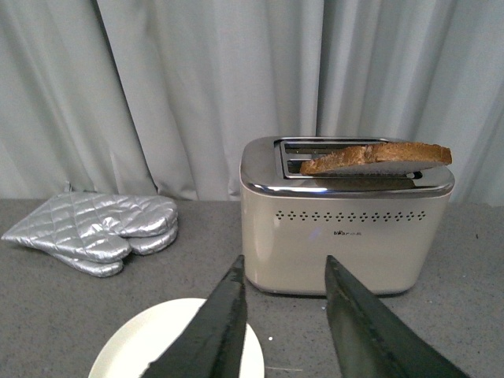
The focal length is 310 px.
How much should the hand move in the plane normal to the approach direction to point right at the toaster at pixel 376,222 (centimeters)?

right 13.2 cm, down 13.7 cm

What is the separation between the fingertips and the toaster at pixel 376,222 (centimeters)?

28.6 cm

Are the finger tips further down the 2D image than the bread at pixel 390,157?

yes

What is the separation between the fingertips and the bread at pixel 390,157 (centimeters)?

20.1 cm

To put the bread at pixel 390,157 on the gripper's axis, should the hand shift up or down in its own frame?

down

